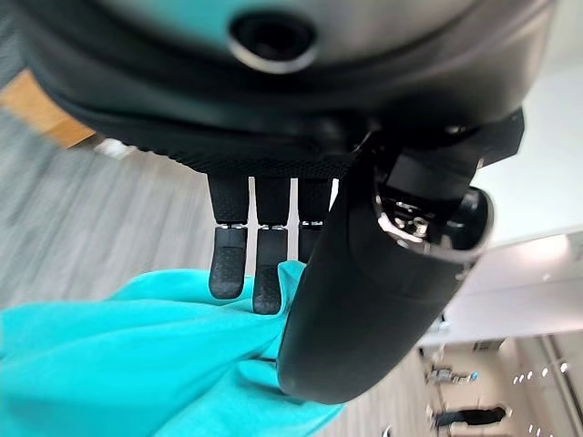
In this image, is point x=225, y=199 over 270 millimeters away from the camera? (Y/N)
N
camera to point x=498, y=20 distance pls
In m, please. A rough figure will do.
0.04 meters
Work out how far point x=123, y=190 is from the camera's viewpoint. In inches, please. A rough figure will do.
31 inches
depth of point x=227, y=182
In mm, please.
134 millimeters
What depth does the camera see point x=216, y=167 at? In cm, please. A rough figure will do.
10 centimeters
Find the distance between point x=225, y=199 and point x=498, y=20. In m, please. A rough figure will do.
0.12 meters
